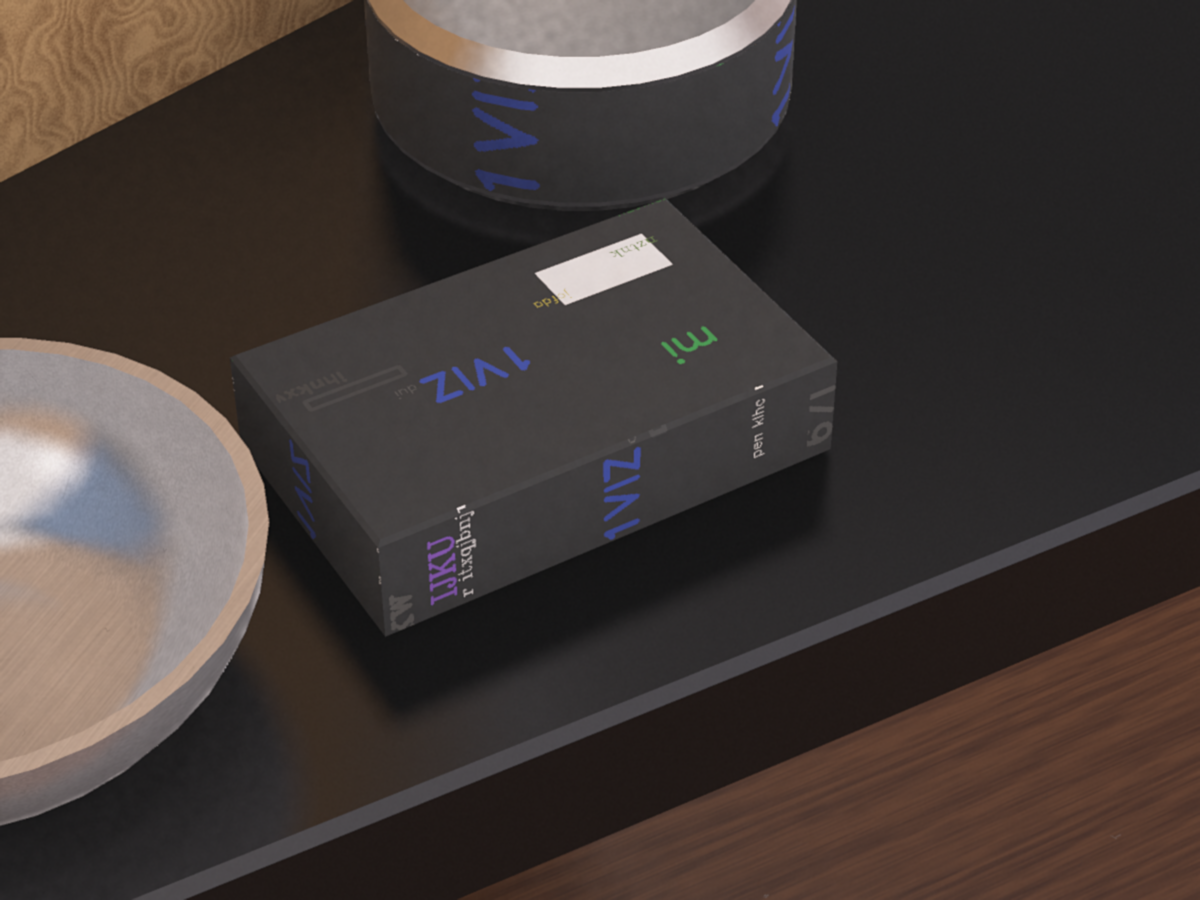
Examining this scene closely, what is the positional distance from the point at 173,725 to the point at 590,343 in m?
0.10

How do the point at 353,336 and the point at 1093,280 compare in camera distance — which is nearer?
the point at 353,336

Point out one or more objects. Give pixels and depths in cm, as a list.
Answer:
- box [530, 410]: 42.1 cm

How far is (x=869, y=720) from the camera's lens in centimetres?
43.4

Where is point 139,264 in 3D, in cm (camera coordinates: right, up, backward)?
(-8.7, 3.5, -48.4)

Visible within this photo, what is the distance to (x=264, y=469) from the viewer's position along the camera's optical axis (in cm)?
43.8

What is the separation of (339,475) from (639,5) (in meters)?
0.13

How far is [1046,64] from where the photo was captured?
0.53 m

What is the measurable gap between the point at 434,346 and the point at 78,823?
3.99 inches

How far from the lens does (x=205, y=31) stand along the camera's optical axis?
1.724ft

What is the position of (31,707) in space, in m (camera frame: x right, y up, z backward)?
(-0.087, -0.039, -0.395)

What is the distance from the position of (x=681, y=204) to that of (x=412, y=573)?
123 mm

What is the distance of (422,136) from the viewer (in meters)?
0.49

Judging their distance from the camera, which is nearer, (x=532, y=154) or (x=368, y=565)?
(x=368, y=565)

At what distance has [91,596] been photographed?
41.3 cm

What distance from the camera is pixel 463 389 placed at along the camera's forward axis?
0.42m

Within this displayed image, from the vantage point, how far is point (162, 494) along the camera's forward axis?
1.360ft
